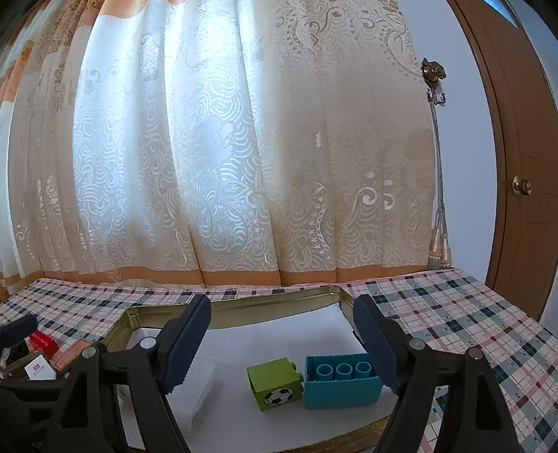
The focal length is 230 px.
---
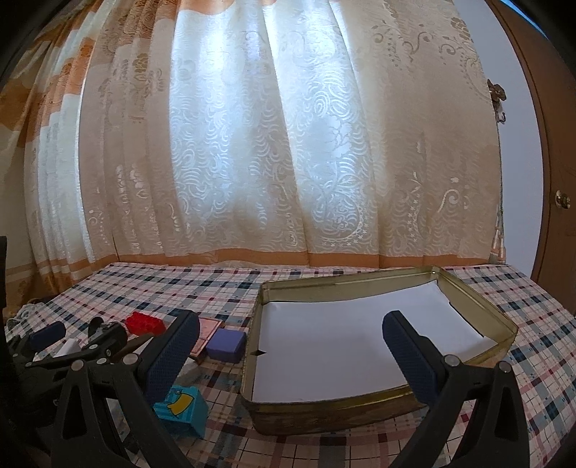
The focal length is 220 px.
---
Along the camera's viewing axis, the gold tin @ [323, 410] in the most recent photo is 122 mm out.
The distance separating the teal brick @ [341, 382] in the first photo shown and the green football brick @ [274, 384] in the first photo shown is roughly 53 mm.
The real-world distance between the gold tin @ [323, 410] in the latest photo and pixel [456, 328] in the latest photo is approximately 224 mm.
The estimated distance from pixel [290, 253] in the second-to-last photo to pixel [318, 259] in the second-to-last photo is 52 mm.
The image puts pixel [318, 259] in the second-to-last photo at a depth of 394 mm.
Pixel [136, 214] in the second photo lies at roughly 488 mm from the camera.
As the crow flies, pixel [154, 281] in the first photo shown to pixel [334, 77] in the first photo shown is 513 mm.
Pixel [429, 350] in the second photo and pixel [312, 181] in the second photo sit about 377 mm from each other.
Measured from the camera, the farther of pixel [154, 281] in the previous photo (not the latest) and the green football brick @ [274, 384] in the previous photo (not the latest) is pixel [154, 281] in the previous photo (not the latest).
